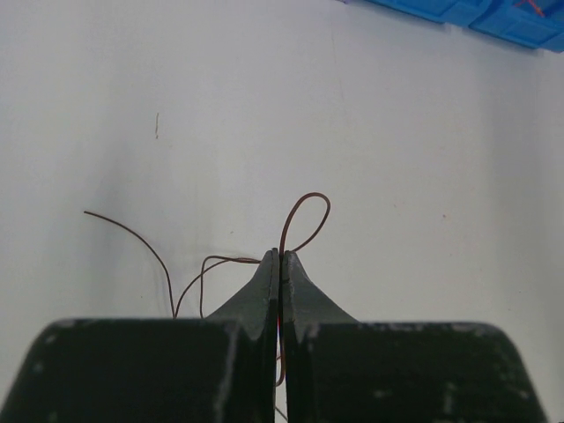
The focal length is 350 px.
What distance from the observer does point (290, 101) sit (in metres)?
0.372

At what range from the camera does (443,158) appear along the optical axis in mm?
428

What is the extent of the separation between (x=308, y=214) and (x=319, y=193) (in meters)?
0.026

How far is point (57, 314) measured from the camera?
0.918 feet

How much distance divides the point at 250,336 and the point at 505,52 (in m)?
0.604

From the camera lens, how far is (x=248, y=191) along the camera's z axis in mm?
344

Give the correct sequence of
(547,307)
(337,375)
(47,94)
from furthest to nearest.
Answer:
(547,307), (47,94), (337,375)

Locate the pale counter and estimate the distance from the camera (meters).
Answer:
(396, 132), 0.411 meters

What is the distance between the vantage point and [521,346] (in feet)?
1.397

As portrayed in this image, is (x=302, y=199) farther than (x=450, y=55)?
No

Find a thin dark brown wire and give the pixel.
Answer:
(294, 206)

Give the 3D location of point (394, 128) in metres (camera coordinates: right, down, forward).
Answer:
(0.131, -0.103, 0.411)

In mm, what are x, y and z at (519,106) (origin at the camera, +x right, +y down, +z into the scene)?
(333, -154, 484)

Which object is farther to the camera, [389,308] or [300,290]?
[389,308]

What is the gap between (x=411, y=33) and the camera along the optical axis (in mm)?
440

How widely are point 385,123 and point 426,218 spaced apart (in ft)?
0.403

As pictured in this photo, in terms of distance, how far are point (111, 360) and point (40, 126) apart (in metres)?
0.338

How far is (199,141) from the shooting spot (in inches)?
13.20

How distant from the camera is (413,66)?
434 mm
